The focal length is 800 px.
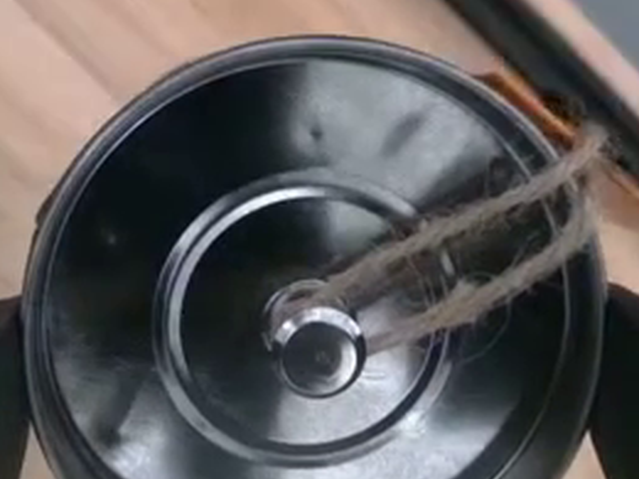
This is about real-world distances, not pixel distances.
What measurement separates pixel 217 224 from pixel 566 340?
1.83 inches

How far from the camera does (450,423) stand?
11.2 cm

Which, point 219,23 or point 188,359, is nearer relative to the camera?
point 188,359

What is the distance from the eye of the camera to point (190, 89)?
0.334ft

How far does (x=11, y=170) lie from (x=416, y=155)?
0.901 ft

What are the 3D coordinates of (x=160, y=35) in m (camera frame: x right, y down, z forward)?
(-0.070, -0.090, 0.341)

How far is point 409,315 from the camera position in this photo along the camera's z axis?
4.28 inches

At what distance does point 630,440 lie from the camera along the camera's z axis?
9.1 centimetres

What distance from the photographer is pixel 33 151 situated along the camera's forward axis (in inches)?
13.30

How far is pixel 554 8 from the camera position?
0.368 m

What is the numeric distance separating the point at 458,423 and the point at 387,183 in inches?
1.33

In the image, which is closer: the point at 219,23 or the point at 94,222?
the point at 94,222

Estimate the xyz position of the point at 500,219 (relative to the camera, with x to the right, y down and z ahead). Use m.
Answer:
(0.023, -0.003, 0.109)

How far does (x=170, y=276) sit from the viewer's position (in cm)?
10.4

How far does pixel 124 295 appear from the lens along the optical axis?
4.03 inches

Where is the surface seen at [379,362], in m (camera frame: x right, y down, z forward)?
(0.008, 0.016, 0.109)

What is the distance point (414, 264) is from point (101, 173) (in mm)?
43

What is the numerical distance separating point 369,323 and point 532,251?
0.024m

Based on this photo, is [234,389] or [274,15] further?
[274,15]

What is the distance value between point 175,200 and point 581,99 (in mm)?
314

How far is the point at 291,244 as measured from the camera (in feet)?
0.348
